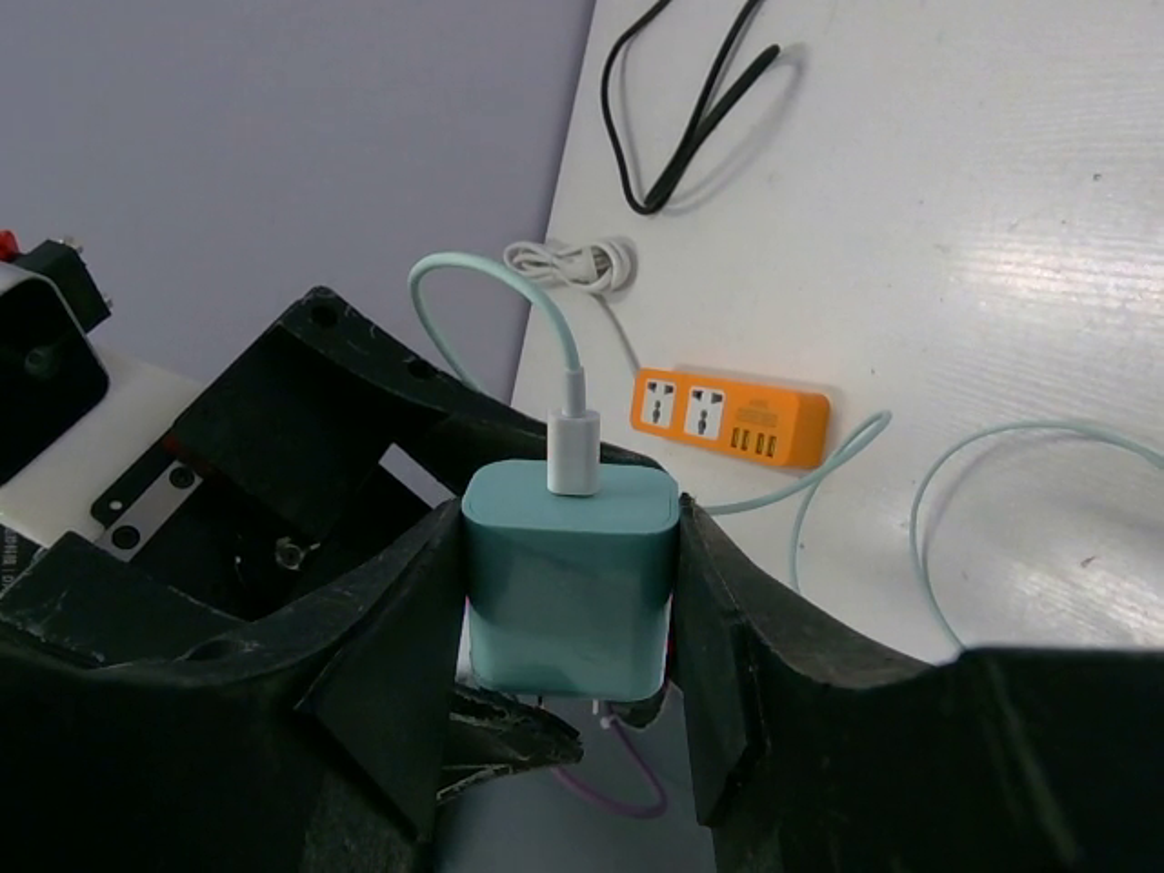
<question>Cutting the photo along a vertical line between the teal charger located at (x=571, y=573) and the power strip located at (x=757, y=422), which half, left or right, would the teal charger located at (x=571, y=573) end up in?
Options: left | right</question>
<answer>left</answer>
<question>If you stood behind the lens, would the power strip located at (x=757, y=422) be on your right compared to the teal charger located at (x=571, y=573)?
Options: no | yes</question>
<answer>yes</answer>
<question>If the arm drove the camera straight at either of the teal charger located at (x=571, y=573) or the power strip located at (x=757, y=422) at the same speed, which would leave less time to stop before impact?
Options: the teal charger | the power strip</question>
<answer>the teal charger</answer>
<question>If the teal charger located at (x=571, y=573) were picked up and set down right beside the power strip located at (x=757, y=422), would it have moved mostly away from the camera or toward the camera?
Options: away from the camera | toward the camera</question>
<answer>away from the camera</answer>
